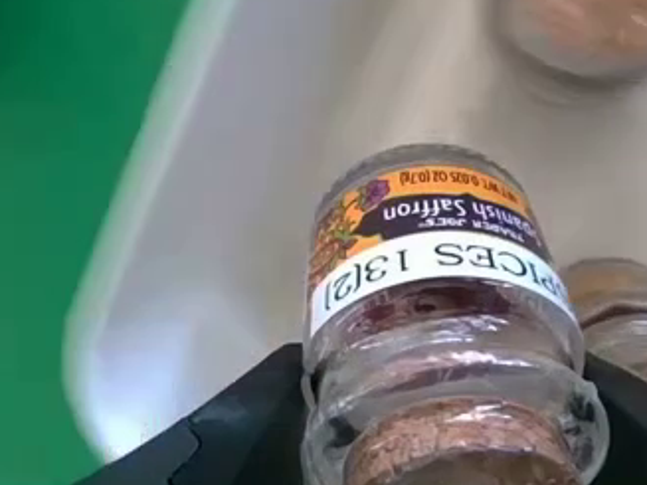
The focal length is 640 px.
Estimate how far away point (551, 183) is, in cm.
15.7
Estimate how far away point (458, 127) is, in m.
0.159
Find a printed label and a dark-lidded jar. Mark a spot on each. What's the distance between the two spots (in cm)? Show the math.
Printed label: pixel (434, 222), depth ≈ 8.7 cm
Dark-lidded jar: pixel (456, 448), depth ≈ 6.8 cm
Difference across the image ≈ 2.5 cm
Depth difference = 8.7 − 6.8 = 1.9 cm
Total distance = √(difference across the image² + depth difference²) = √(2.5² + 1.9²) = 3.1 cm
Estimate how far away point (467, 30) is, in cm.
15.3
